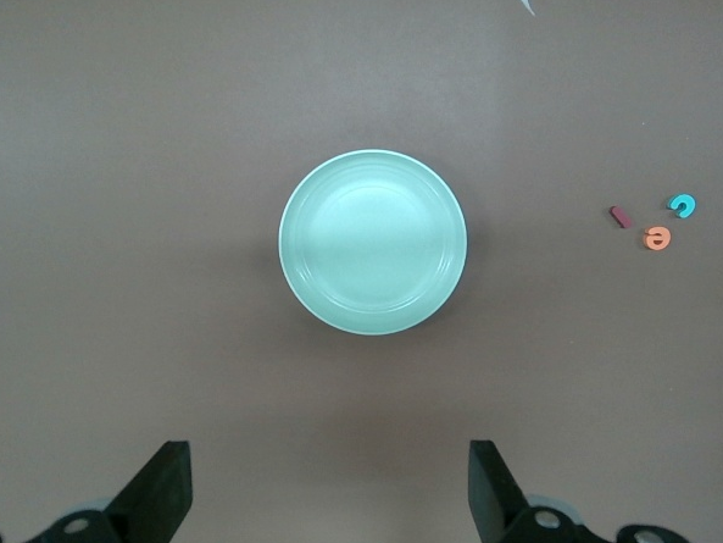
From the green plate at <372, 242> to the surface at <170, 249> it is 0.23m.
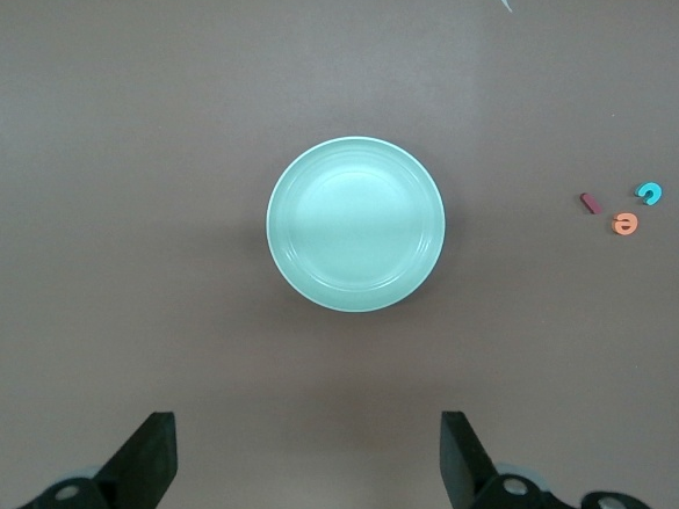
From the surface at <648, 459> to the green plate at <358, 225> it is 0.48m.
